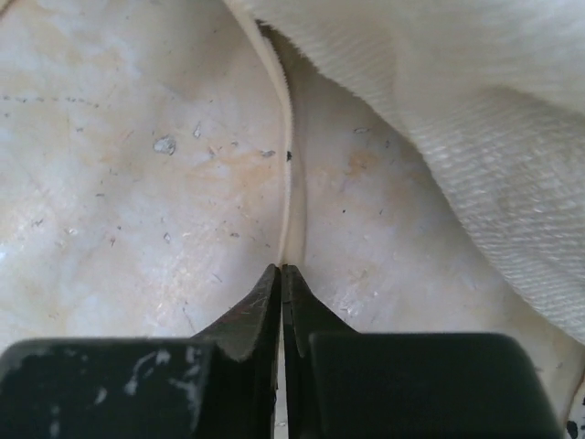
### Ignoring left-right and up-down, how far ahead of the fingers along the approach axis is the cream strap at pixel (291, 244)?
0.012 m.

